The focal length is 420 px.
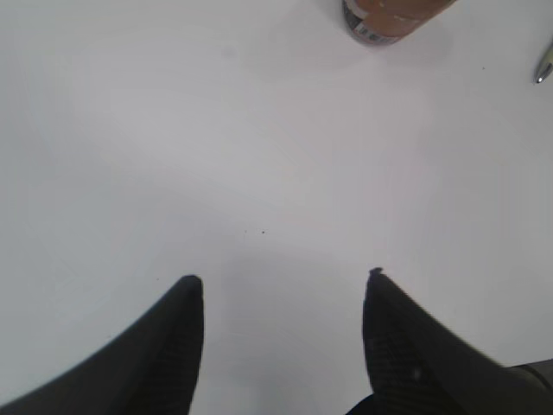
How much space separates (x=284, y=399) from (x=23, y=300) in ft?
0.621

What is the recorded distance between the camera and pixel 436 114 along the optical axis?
324 mm

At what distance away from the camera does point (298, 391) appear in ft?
1.021

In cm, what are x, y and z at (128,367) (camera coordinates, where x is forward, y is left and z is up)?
(7.5, 2.6, -3.0)

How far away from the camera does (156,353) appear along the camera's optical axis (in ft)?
0.263

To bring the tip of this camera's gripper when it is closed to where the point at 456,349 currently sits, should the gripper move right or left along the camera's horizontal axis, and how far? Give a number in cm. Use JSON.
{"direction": "right", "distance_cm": 3.2}

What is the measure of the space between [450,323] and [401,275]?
0.187ft

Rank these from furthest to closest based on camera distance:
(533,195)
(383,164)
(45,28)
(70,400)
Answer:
(533,195)
(383,164)
(45,28)
(70,400)

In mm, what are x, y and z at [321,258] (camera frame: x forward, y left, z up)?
(311, -33, -47)

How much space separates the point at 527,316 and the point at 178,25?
0.346 metres

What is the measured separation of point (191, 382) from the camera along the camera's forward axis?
0.107 metres

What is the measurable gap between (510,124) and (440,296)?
0.145 metres

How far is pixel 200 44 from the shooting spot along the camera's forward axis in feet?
0.948

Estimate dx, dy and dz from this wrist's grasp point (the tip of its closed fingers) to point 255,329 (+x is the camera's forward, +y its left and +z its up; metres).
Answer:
(0.183, 0.017, -0.065)

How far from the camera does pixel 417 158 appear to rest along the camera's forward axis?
1.059 feet

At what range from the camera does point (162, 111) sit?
286 millimetres

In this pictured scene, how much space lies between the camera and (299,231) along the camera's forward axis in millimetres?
307

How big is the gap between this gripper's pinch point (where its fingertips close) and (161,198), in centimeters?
18.8

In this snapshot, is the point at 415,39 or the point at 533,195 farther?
the point at 533,195

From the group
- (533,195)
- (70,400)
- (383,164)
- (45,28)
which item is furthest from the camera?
(533,195)

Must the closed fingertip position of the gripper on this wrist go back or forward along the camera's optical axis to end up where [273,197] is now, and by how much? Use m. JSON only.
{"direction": "forward", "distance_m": 0.182}

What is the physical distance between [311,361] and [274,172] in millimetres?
141

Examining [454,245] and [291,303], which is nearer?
[291,303]

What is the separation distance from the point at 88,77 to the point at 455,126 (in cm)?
26.5

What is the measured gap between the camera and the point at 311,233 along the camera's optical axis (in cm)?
30.9

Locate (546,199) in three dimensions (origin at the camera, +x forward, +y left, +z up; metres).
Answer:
(0.345, -0.217, -0.005)

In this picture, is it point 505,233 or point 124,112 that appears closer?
point 124,112
